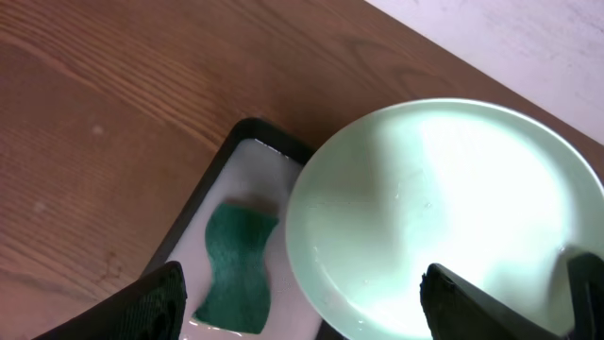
The approach depth from the fingertips to the green sponge at x=236, y=306 is about 13cm.
In image space, the end effector points at the green sponge at x=236, y=306 after moving down.
From the hand's current position, the green sponge at x=236, y=306 is to the left.
